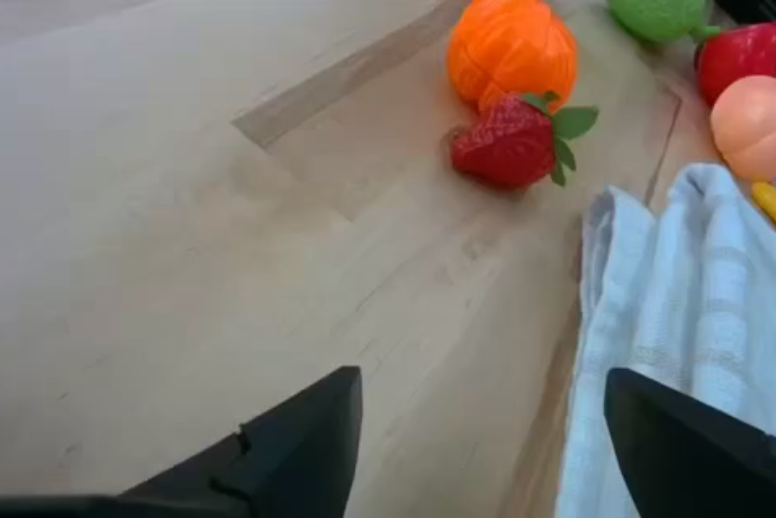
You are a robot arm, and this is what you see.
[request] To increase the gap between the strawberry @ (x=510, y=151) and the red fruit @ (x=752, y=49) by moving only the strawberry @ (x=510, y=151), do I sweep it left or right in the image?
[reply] Left
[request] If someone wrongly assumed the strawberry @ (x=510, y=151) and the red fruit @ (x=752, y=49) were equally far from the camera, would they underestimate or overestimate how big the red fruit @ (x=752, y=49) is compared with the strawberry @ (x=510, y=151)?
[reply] Underestimate
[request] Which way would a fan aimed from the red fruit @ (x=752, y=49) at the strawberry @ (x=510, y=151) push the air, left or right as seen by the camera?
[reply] Left
